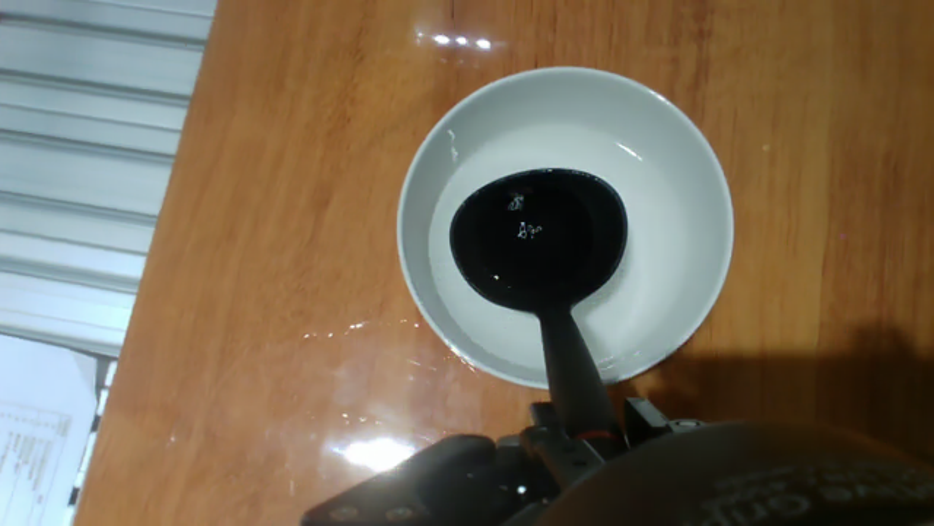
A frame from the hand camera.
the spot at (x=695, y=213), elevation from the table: 2.0 inches
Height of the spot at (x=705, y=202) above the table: 2.6 inches
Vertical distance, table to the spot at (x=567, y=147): 1.0 inches
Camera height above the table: 16.7 inches
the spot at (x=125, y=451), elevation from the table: 0.0 inches
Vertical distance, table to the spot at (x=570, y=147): 1.1 inches
